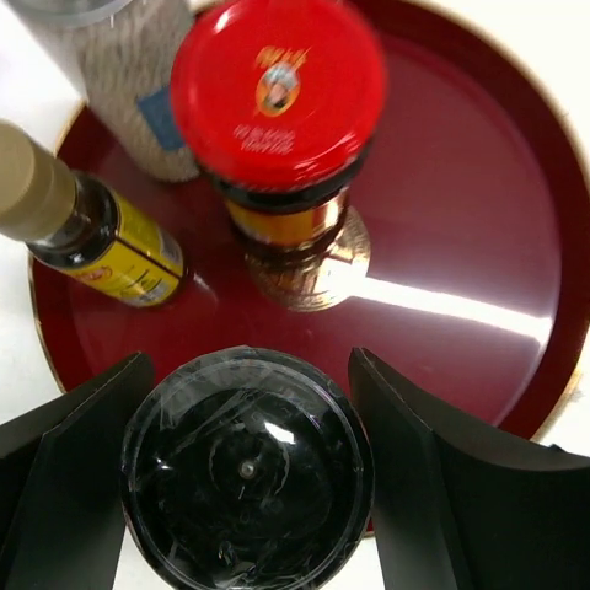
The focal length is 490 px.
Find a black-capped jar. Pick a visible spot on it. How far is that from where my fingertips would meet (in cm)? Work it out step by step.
Where the fingertips would meet: pixel (250, 362), depth ≈ 14.9 cm
Black-capped jar: pixel (246, 449), depth ≈ 10.8 cm
Ahead = object depth - fingertip depth = 10.8 - 14.9 = -4.1 cm
Right of the fingertips ≈ 0.1 cm
Down from the fingertips ≈ 1.4 cm
Straight-line distance = √(ahead² + right² + down²) = √((-4.1)² + 0.1² + 1.4²) = 4.3 cm
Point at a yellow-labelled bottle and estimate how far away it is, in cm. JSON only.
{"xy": [68, 215], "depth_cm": 15.2}
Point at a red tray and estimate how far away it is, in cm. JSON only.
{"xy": [461, 245], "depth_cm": 27.0}
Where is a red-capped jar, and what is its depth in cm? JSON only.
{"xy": [277, 94], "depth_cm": 14.2}
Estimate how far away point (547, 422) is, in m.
0.234
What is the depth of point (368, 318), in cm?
26.8
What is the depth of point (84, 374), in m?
0.265
